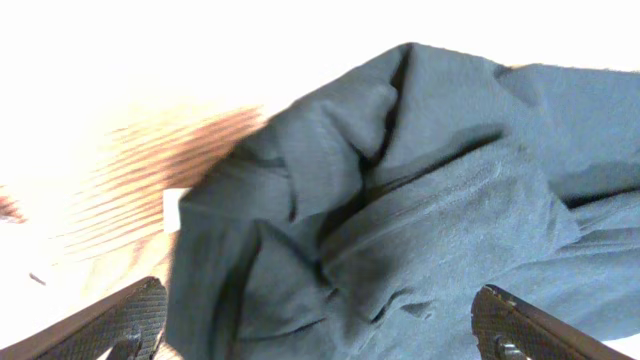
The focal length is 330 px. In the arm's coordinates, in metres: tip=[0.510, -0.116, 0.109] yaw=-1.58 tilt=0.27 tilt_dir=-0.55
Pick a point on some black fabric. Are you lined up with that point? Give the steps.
Black fabric: pixel (438, 179)
Spot straight below the gripper: (295, 199)
Gap right in the picture ≈ 0.080 m
Gap up in the picture ≈ 0.015 m
Picture right, in the arm's axes = (cos(yaw), sin(yaw)) = (cos(-1.58), sin(-1.58)) = (-0.009, -1.000)
Picture up, in the arm's axes = (-sin(yaw), cos(yaw)) = (1.000, -0.009)
Move = gap right × picture right + gap up × picture up = 0.080 × (-0.009, -1.000) + 0.015 × (1.000, -0.009) = (0.014, -0.080) m
Goal = tip + move = (0.510, -0.116) + (0.014, -0.080) = (0.524, -0.196) m
Length of the move = √(0.014² + (-0.080)²) = 0.081 m
Lined up (within 0.02 m)? 0.081 ≥ 0.02, so no
